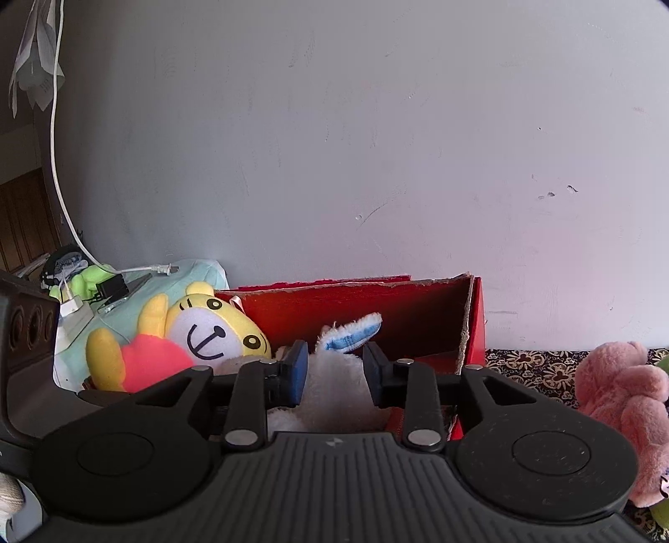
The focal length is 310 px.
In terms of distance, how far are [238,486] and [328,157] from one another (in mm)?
341

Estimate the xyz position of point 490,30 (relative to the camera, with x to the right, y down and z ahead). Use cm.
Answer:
(13.4, -21.1, 18.4)

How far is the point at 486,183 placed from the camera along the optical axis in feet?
0.84

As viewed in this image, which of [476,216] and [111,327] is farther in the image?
[111,327]

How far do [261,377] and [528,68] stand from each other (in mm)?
293

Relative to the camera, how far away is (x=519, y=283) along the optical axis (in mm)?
278

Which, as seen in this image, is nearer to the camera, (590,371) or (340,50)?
(590,371)

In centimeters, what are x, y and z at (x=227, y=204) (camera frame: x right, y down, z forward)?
(-17.3, -10.9, 46.8)

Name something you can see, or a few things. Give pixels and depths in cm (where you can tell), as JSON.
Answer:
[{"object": "pale green cushion", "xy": [192, 276]}, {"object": "yellow tiger plush", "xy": [216, 330], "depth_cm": 27.2}, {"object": "white plush rabbit", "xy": [334, 376]}, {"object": "white wall", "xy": [376, 146], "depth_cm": 30.2}, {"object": "red cardboard box", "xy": [418, 308], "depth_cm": 22.2}, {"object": "dark patterned cloth", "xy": [536, 367], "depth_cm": 26.0}]

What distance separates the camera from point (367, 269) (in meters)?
0.38

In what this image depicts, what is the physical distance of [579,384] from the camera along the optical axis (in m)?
0.17

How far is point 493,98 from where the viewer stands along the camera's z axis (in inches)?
8.52

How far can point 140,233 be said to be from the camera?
0.70 meters

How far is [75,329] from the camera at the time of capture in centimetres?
35.1

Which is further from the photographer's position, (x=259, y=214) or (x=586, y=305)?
(x=259, y=214)

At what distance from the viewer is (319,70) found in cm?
29.2

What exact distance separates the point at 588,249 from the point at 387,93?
0.806 ft

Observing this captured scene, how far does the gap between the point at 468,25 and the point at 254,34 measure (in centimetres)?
26.5
